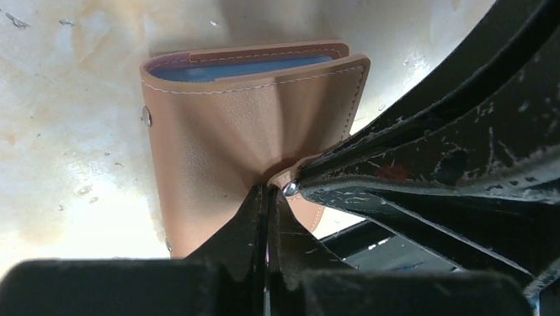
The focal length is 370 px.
Determine the distance from pixel x=3, y=250 to pixel x=71, y=194. In millimetres, please. A rough figure will do. Leave out the unit. 41
What distance is pixel x=64, y=78 from the camera at? In millimetres, please. A rough figure will do. Leave out the unit. 105
What is the distance between the camera and pixel x=3, y=250? In millimetres, please. A rough figure will do. Leave out the unit. 143
Distance of pixel x=88, y=182 from the lens? In millimetres, please. A rough figure will do. Leave out the unit. 135
Pixel x=479, y=30 — depth? In millimetres, please. A rough figure will do. Leave out the unit. 83
